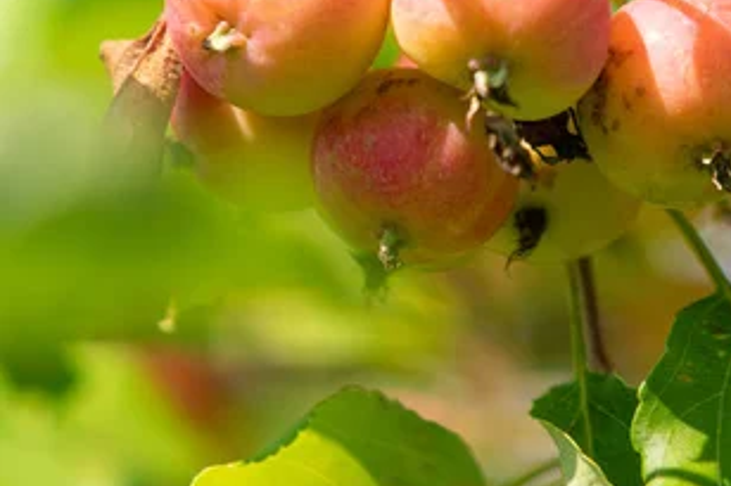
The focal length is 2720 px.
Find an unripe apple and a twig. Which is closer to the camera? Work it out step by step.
Unripe apple: pixel (278, 1), depth ~ 41.4 cm
Twig: pixel (580, 352), depth ~ 47.5 cm
Comparison: 41.4 < 47.5
Answer: unripe apple
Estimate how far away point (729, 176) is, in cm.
42.6
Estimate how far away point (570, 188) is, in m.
0.453
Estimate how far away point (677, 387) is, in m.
0.456
